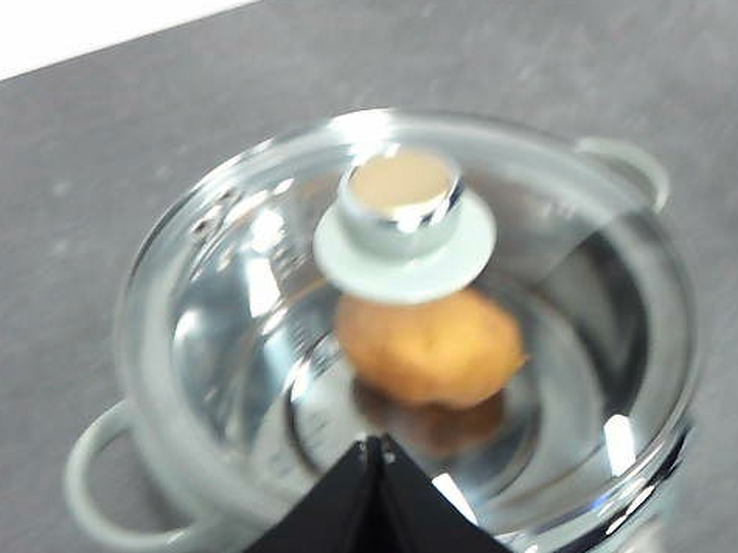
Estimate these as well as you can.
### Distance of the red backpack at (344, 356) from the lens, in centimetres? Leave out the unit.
not visible

